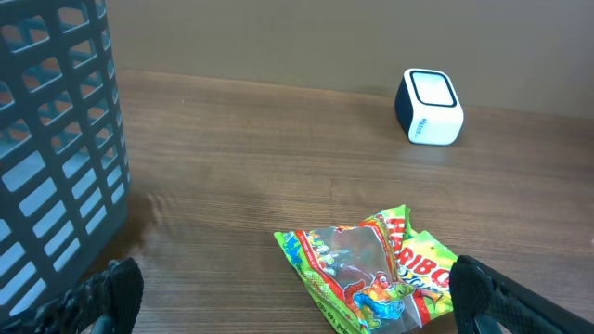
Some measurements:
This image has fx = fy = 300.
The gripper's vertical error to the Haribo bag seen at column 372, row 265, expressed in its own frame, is 12.4 centimeters down.
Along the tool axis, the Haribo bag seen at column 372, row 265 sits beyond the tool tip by 13.2 centimeters.
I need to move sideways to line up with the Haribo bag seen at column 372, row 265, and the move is 6.7 centimeters right.
